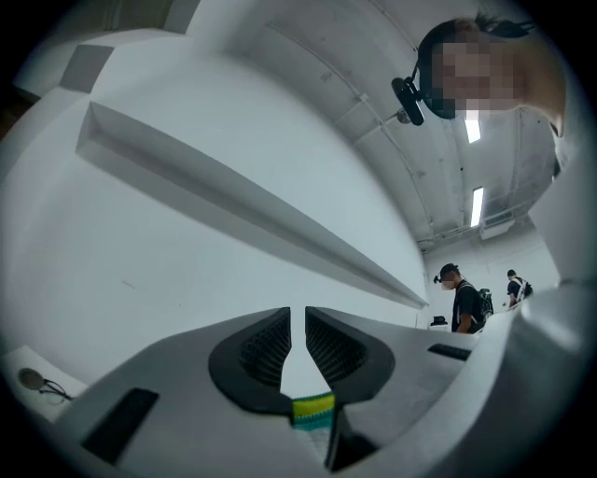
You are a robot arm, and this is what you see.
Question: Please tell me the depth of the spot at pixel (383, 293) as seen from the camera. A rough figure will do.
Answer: Depth: 126 centimetres.

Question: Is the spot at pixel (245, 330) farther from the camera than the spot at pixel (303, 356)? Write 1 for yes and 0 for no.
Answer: 0

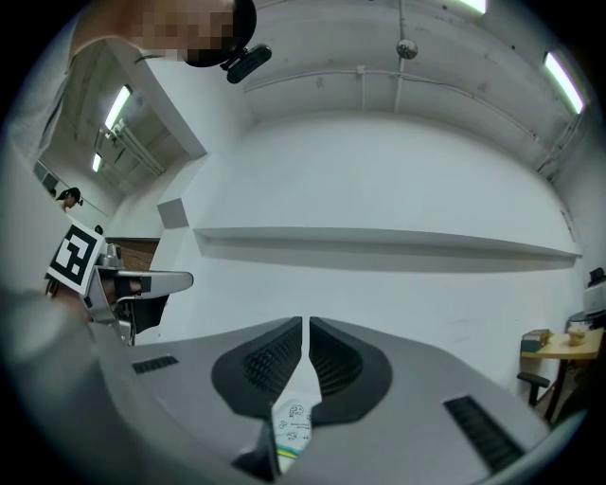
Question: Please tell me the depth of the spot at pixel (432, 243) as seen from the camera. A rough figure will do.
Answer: Depth: 65 centimetres.

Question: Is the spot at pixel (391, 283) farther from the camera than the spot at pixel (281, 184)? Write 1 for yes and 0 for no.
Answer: 0

